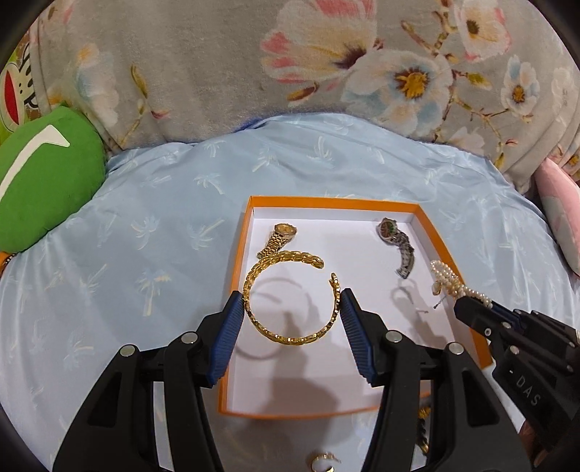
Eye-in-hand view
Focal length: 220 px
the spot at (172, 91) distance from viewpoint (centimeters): 28
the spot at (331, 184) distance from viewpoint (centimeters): 29
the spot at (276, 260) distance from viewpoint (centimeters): 14
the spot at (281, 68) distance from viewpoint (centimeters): 28
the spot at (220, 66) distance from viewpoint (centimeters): 27
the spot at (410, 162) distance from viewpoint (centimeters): 31
